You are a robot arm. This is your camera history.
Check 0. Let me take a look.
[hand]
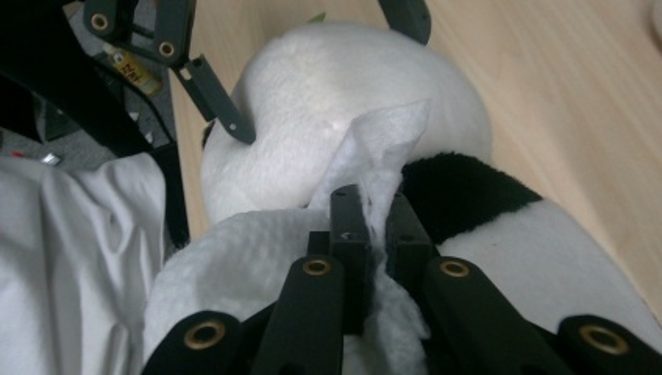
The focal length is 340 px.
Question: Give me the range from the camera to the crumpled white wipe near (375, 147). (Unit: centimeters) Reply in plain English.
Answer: The image puts the crumpled white wipe near (375, 147) at a depth of 11.1 cm.

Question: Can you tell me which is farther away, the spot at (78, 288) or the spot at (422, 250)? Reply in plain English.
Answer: Of the spot at (78, 288) and the spot at (422, 250), the one sitting further away is the spot at (78, 288).

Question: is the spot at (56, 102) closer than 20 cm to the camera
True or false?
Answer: False.

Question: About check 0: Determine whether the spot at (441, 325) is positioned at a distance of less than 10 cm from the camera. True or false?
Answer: True.

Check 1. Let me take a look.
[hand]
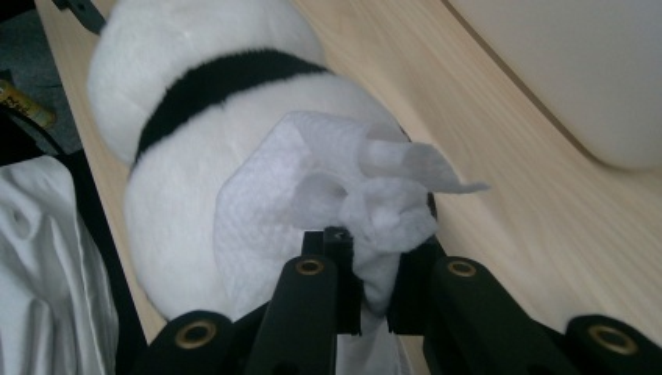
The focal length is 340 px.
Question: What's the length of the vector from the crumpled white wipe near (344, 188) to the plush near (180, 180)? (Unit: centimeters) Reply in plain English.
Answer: Taking depth into account, the crumpled white wipe near (344, 188) and the plush near (180, 180) are 7.7 cm apart.

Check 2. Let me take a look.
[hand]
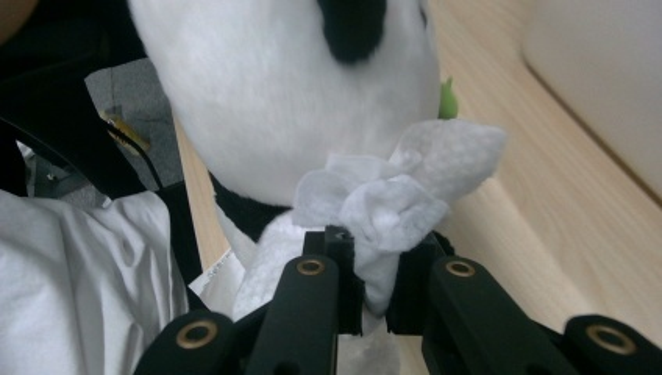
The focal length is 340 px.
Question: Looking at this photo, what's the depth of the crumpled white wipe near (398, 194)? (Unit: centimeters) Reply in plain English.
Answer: In camera coordinates, the crumpled white wipe near (398, 194) has a depth of 8.1 cm.

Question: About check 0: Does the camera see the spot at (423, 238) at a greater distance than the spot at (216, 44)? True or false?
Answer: False.

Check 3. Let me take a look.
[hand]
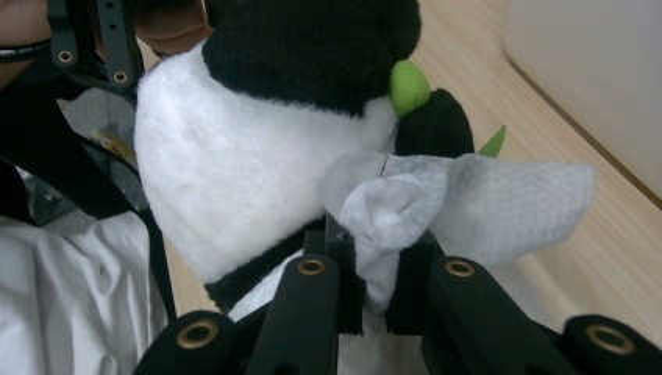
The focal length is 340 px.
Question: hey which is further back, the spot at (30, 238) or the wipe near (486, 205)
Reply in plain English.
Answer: Of the pair the spot at (30, 238) and the wipe near (486, 205), the one farther out is the spot at (30, 238).

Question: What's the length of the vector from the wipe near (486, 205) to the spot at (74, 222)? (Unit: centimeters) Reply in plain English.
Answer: The distance separating the wipe near (486, 205) and the spot at (74, 222) is roughly 144.3 cm.

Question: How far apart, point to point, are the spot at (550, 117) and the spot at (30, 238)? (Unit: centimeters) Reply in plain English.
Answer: In the real scene, the spot at (550, 117) and the spot at (30, 238) are separated by 49.9 cm, point to point.

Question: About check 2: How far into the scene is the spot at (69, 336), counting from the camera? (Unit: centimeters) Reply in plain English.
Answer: The spot at (69, 336) lies at roughly 26.3 cm from the camera.

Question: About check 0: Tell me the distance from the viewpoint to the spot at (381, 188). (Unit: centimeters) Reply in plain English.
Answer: The spot at (381, 188) appears at a camera distance of 9.8 cm.

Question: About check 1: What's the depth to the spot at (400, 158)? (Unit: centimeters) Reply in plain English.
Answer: From the lens, the spot at (400, 158) is about 9.3 cm away.

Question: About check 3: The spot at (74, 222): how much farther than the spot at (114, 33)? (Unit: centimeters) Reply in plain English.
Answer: The spot at (74, 222) is more remote from the camera than the spot at (114, 33) by 102.8 cm.

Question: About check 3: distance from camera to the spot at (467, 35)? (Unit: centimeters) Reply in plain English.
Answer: The distance from the camera to the spot at (467, 35) comes out to 32.0 cm.

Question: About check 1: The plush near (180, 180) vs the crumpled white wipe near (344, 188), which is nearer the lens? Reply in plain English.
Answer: Between the plush near (180, 180) and the crumpled white wipe near (344, 188), the lens is nearest to the crumpled white wipe.

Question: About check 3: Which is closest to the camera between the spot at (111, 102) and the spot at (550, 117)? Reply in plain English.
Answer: Between the spot at (111, 102) and the spot at (550, 117), the one closer to the camera is the spot at (550, 117).

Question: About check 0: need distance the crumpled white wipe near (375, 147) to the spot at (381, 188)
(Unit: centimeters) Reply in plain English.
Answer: A straight line from the crumpled white wipe near (375, 147) to the spot at (381, 188) would be 1.9 cm long.

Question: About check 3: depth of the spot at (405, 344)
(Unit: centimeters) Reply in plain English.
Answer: Measured from the camera, the spot at (405, 344) is 8.3 cm away.

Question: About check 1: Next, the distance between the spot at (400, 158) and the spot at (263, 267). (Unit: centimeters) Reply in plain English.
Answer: In the real scene, the spot at (400, 158) and the spot at (263, 267) are separated by 5.0 cm, point to point.

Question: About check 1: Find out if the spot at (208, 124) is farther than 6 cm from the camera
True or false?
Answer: True.

